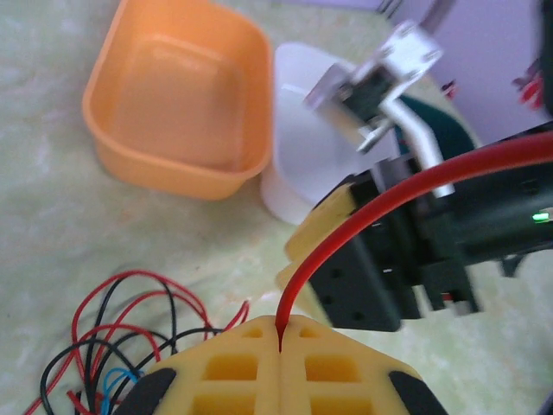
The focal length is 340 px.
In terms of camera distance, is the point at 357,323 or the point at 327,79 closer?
the point at 327,79

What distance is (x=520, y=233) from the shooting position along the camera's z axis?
5.98 inches

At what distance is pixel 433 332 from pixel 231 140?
1.047 feet

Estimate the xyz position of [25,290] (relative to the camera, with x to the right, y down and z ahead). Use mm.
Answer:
(-184, 61, 246)

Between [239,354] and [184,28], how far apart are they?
1.424 feet

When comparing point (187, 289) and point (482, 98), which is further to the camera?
point (482, 98)

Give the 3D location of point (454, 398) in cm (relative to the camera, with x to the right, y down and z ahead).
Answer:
(18.9, 20.2, 35.5)

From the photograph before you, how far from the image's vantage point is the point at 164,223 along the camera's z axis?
314 mm

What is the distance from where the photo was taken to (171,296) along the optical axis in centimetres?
28.0

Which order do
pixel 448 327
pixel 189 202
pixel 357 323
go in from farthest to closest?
1. pixel 448 327
2. pixel 189 202
3. pixel 357 323

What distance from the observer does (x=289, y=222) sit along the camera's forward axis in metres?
0.36

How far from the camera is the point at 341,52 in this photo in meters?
0.60

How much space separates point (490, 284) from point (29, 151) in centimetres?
56.4

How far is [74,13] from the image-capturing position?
387 mm

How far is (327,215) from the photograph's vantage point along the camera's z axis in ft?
0.71

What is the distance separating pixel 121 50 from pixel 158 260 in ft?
0.72

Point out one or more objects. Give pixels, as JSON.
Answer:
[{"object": "red cable", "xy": [306, 275]}]

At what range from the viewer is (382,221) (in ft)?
0.50
